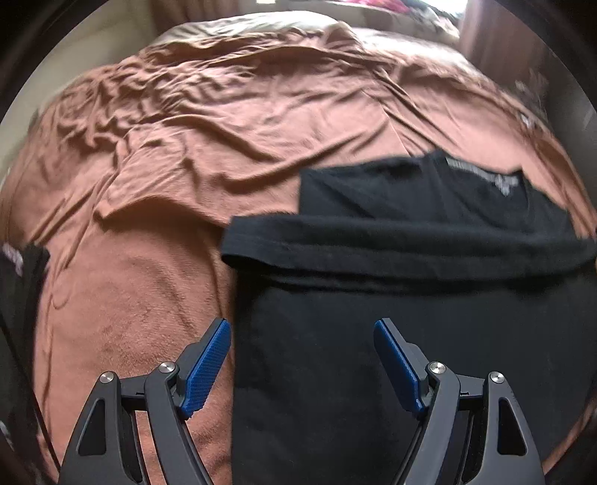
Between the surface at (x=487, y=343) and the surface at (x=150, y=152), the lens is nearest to the surface at (x=487, y=343).
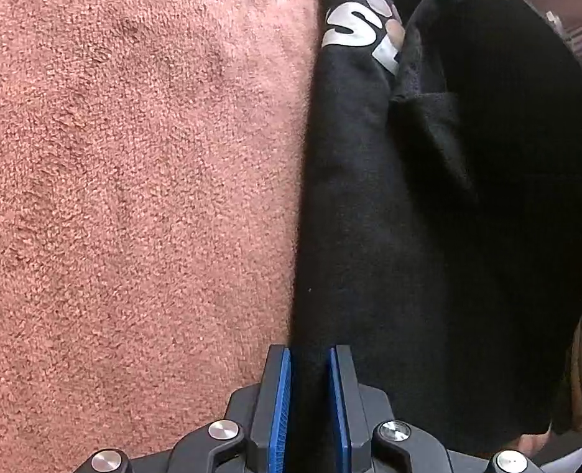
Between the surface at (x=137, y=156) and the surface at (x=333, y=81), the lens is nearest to the surface at (x=137, y=156).
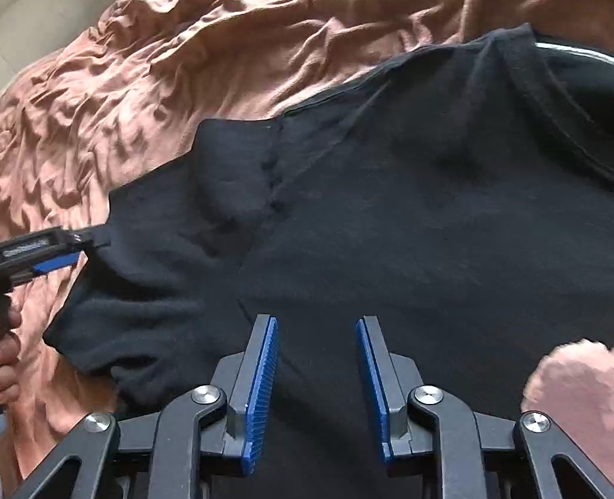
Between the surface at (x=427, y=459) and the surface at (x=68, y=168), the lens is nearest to the surface at (x=427, y=459).
